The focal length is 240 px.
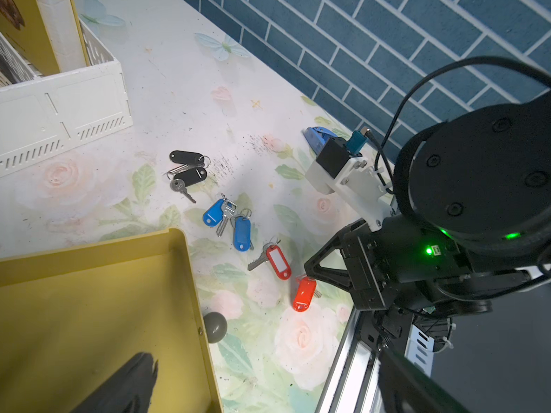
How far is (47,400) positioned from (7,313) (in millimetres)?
84

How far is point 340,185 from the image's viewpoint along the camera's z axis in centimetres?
23.3

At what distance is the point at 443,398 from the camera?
0.066m

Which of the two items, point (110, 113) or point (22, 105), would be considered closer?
point (22, 105)

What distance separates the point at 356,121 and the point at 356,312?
1.309 feet

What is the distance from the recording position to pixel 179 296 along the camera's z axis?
259mm

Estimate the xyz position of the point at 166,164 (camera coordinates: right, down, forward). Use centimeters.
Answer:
(-15.6, -5.4, 33.2)

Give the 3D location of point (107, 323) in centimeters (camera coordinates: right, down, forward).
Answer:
(-17.0, 11.1, 22.5)

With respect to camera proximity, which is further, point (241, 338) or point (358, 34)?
point (358, 34)

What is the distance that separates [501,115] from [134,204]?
33.2cm

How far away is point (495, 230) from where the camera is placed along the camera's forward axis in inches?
4.09

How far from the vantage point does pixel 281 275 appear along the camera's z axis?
1.034 ft

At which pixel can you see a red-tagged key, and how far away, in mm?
[304, 294], 296 mm

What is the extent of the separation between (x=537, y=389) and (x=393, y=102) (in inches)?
20.37

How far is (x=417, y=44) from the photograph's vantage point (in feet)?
1.410

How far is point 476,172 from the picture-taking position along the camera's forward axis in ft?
0.370

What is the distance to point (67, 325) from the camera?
213 millimetres

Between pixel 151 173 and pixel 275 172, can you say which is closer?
pixel 151 173
